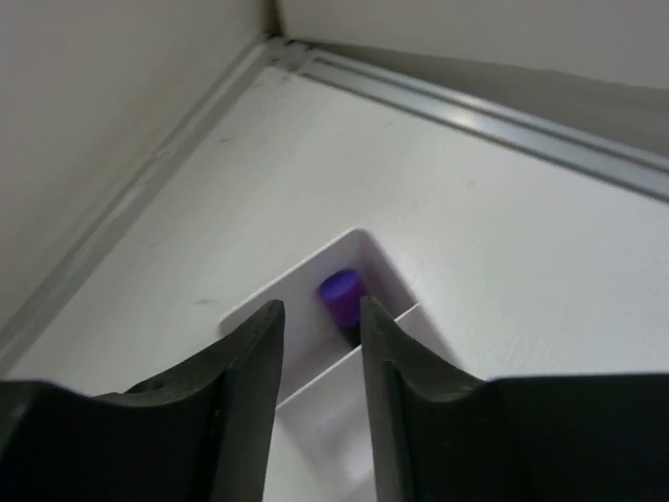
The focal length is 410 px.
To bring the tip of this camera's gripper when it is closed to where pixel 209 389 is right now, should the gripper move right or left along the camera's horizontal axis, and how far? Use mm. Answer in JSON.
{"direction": "left", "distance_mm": 17}

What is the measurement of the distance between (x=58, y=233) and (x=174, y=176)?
0.122m

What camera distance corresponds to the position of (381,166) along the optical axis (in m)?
0.396

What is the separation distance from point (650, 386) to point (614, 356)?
1.073ft

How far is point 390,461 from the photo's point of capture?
7.7 centimetres

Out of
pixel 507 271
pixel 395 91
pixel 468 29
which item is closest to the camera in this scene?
pixel 507 271

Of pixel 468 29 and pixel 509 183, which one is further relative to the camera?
pixel 468 29

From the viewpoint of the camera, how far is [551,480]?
29 mm

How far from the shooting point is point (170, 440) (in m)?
0.052

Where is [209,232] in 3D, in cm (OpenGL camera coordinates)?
(-12.0, 2.0, -39.0)

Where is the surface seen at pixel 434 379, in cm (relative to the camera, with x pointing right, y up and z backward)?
(1.8, -2.3, -7.7)

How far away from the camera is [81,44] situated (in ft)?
1.091

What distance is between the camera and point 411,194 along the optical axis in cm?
37.9

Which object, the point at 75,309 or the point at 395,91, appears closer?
the point at 75,309

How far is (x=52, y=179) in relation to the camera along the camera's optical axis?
36.4 cm

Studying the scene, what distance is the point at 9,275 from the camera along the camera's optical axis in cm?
36.9

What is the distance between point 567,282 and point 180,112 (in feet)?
1.381

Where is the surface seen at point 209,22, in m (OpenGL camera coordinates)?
(-0.135, 0.246, -0.435)

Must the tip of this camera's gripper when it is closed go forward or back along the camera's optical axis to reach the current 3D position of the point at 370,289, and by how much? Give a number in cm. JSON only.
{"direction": "forward", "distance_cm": 10.2}

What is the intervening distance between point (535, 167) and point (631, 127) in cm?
10.1

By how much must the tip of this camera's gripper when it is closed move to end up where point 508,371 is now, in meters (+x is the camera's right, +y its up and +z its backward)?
(0.133, -0.068, -0.155)

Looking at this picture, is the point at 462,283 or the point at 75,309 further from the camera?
the point at 75,309

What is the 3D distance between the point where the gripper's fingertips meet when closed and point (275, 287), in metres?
0.068

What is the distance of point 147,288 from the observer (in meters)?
0.373

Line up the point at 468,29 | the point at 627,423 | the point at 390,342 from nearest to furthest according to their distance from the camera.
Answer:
the point at 627,423, the point at 390,342, the point at 468,29

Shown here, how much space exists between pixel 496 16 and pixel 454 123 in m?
0.100

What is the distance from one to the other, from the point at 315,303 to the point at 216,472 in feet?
0.575
